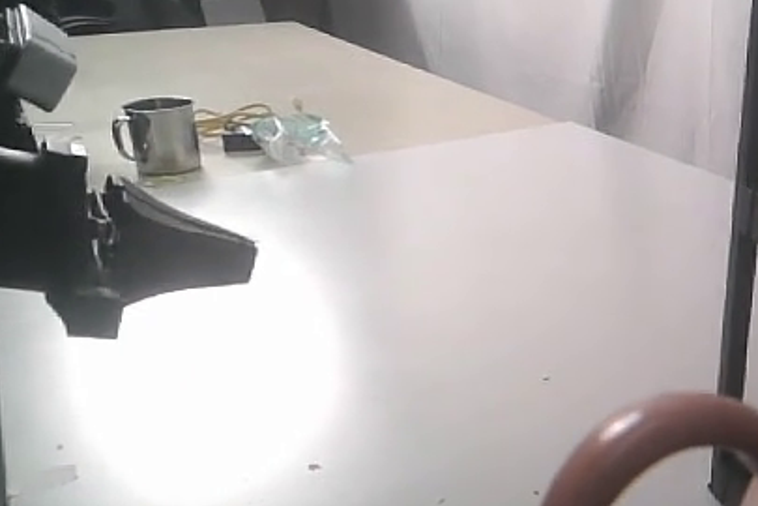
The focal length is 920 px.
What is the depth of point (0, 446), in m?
0.601
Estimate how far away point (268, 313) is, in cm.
79.2
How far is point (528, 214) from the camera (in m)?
1.027
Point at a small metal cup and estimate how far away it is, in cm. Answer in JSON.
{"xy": [161, 124], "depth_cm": 117.9}
